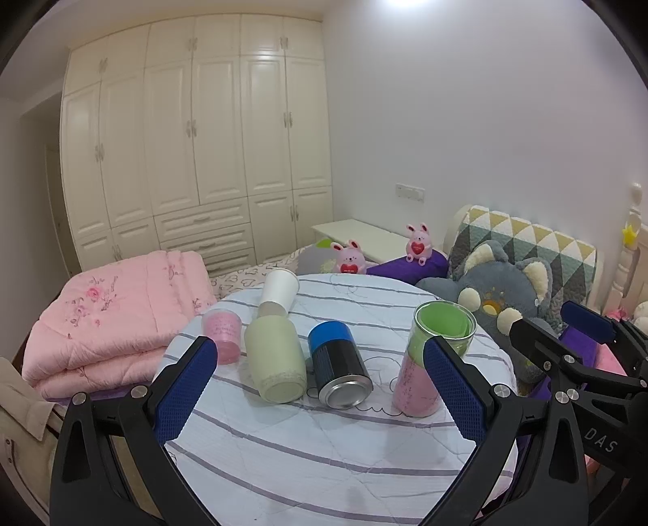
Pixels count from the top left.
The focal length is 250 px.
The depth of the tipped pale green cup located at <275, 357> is 28.5 cm.
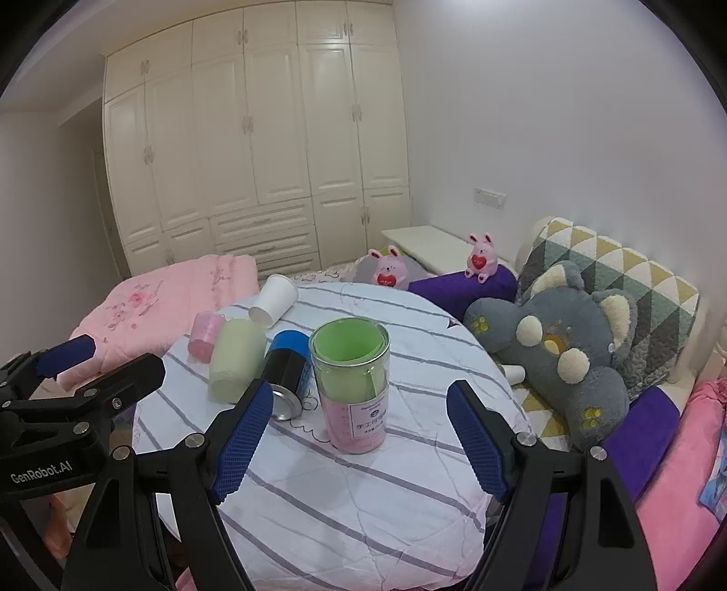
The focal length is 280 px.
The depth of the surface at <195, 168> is 157.6 cm.
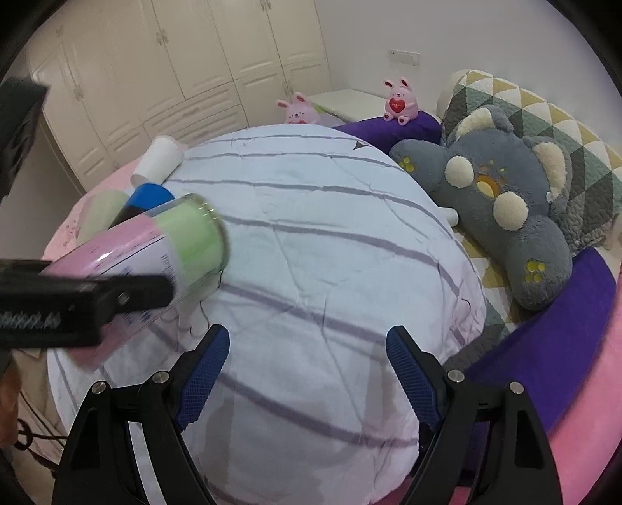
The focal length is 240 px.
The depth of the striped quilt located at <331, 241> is 18.1 cm.
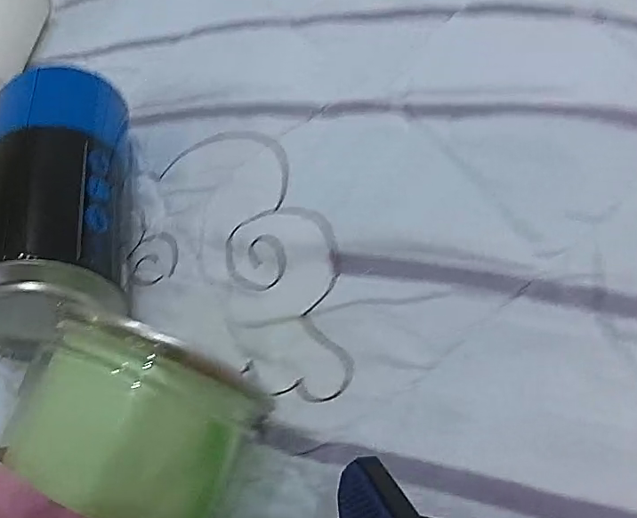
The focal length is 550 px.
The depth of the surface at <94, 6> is 33.4 cm.
